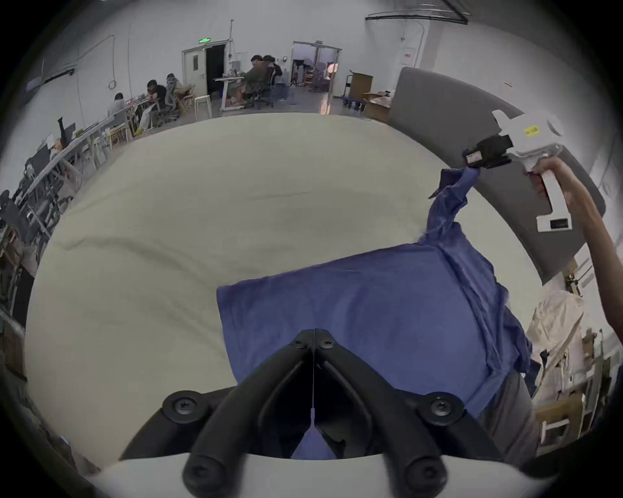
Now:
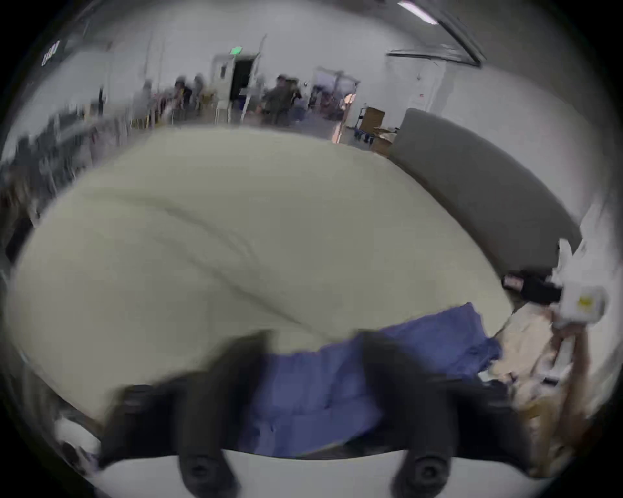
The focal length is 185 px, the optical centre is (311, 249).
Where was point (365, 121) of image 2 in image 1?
[353, 88]
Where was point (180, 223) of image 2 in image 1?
[151, 266]
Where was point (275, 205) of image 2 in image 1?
[263, 213]
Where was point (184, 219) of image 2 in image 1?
[155, 259]
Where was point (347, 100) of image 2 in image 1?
[330, 70]
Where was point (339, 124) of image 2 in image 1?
[326, 96]
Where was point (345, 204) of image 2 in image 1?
[351, 191]
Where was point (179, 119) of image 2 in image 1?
[158, 122]
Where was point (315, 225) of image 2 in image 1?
[319, 233]
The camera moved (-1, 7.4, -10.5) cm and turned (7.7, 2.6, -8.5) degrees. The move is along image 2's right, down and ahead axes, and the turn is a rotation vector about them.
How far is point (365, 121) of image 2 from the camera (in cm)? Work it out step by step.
In image 1: (353, 88)
Lens distortion: too large to triangulate
Estimated depth ≈ 446.6 cm
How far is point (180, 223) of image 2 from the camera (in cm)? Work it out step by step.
In image 1: (151, 266)
Lens distortion: too large to triangulate
Estimated depth ≈ 32.8 cm
